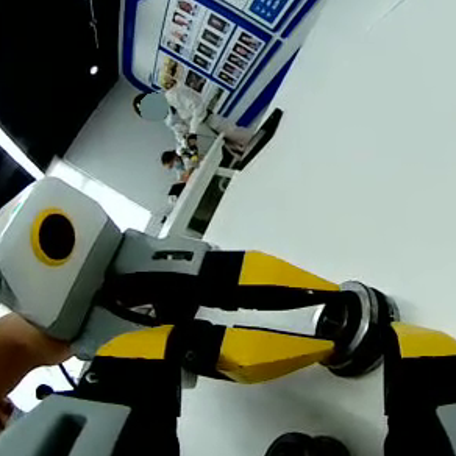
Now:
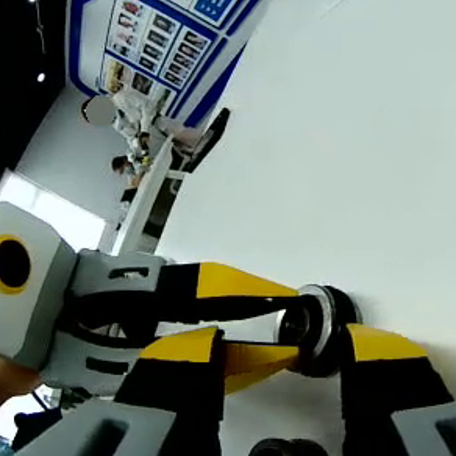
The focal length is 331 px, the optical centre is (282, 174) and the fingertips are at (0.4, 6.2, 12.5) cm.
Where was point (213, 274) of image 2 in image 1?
[257, 262]
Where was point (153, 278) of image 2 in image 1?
[197, 262]
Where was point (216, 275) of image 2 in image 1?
[260, 264]
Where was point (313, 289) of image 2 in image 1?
[354, 286]
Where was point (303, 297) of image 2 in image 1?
[344, 293]
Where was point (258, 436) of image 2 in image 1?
[280, 429]
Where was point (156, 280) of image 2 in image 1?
[200, 264]
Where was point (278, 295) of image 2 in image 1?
[319, 289]
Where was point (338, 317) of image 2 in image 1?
[379, 315]
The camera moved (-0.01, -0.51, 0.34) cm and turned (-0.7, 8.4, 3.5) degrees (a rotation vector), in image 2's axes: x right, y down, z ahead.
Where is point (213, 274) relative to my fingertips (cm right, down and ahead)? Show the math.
Same point in image 1: (257, 262)
Lens distortion: too large to triangulate
Estimated depth ≈ 14.9 cm
Right of the camera ≈ -3.3 cm
Down from the camera ≈ 4.7 cm
Offset = (right, down, depth) - fingertips = (-3.3, 4.7, 14.9) - (0.4, 6.2, 12.5) = (-3.7, -1.5, 2.4) cm
Between the fingers? no
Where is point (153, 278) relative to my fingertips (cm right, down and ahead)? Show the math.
Same point in image 1: (197, 262)
Lens distortion: too large to triangulate
Estimated depth ≈ 15.0 cm
Right of the camera ≈ -6.4 cm
Down from the camera ≈ 5.2 cm
Offset = (right, down, depth) - fingertips = (-6.4, 5.2, 15.0) - (0.4, 6.2, 12.5) = (-6.8, -1.0, 2.5) cm
Between the fingers? no
